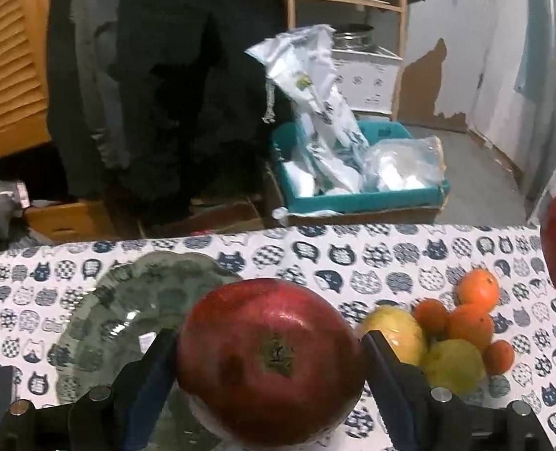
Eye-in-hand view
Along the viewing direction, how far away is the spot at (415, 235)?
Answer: About 16.4 in from the camera.
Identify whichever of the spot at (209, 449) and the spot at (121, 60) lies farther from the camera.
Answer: The spot at (121, 60) sits farther back.
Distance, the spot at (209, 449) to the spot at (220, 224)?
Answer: Close to 24.9 in.
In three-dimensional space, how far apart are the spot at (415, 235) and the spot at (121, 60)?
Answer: Roughly 21.5 in in a straight line.
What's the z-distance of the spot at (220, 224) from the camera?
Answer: Somewhere near 31.0 in.
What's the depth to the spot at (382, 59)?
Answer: About 25.3 in from the camera.
